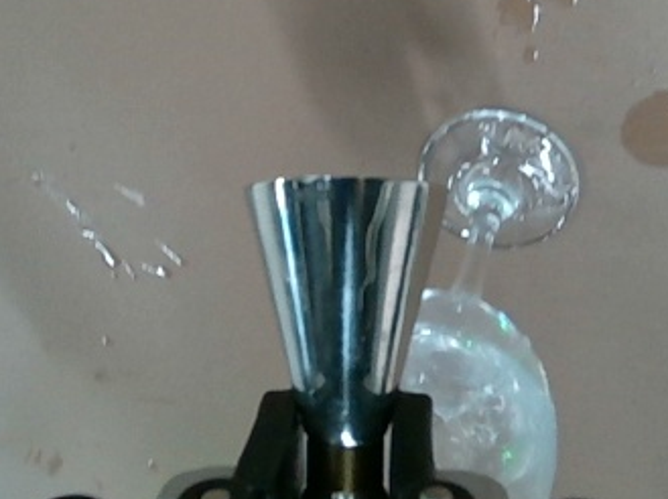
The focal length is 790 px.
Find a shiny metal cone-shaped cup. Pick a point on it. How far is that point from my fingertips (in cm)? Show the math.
Where the fingertips would meet: at (344, 470), depth ≈ 16.4 cm
Shiny metal cone-shaped cup: at (350, 244), depth ≈ 13.5 cm
Forward = object depth − fingertip depth = 13.5 − 16.4 = -2.9 cm
Right of the fingertips ≈ 0.3 cm
Down from the fingertips ≈ -5.0 cm
Total distance = √(forward² + right² + down²) = √((-2.9)² + 0.3² + (-5.0)²) = 5.8 cm
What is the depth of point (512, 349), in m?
0.23
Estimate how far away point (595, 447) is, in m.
0.41
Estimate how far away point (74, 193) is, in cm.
41.7
